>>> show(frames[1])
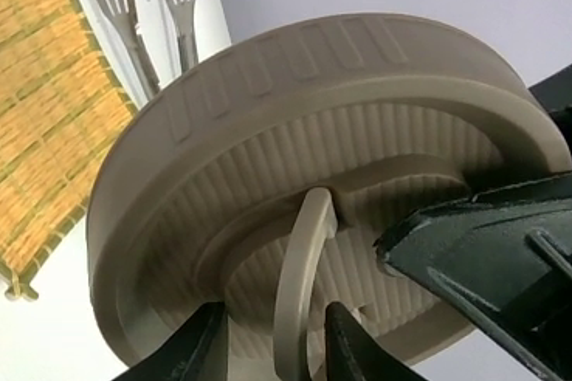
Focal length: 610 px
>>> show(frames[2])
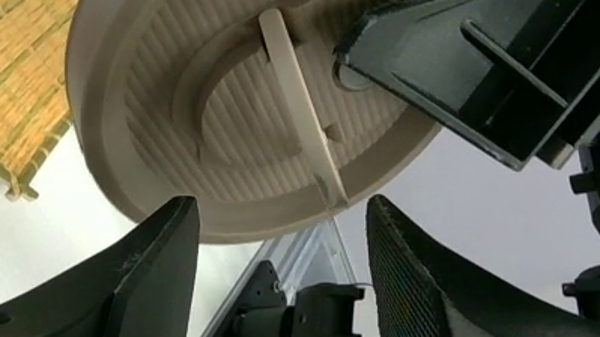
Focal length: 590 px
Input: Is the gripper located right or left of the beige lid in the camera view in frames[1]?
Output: Left.
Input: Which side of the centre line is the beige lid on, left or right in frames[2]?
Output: Left.
